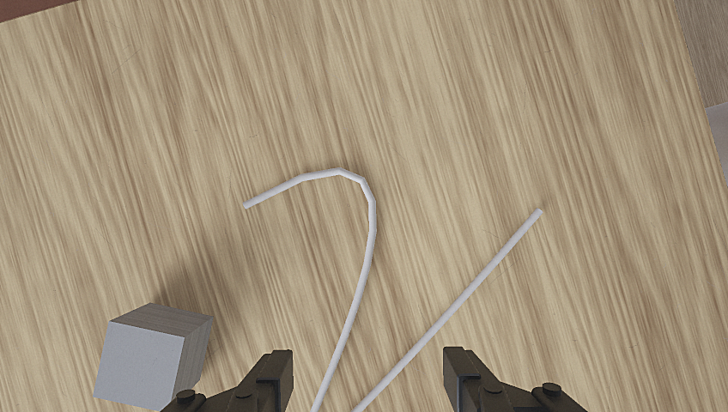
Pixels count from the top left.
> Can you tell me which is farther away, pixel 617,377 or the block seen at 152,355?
Of pixel 617,377 and the block seen at 152,355, the camera is farther from pixel 617,377.
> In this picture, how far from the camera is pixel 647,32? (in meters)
Pixel 647,32 is at a depth of 0.246 m.
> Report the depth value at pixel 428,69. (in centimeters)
Pixel 428,69 appears at a camera distance of 24.6 cm.
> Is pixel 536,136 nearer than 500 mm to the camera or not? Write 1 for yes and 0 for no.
1
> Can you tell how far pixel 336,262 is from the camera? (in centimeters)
In camera coordinates, pixel 336,262 has a depth of 24.7 cm.
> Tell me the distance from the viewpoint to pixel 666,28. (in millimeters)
The z-distance from the camera to pixel 666,28 is 246 mm.
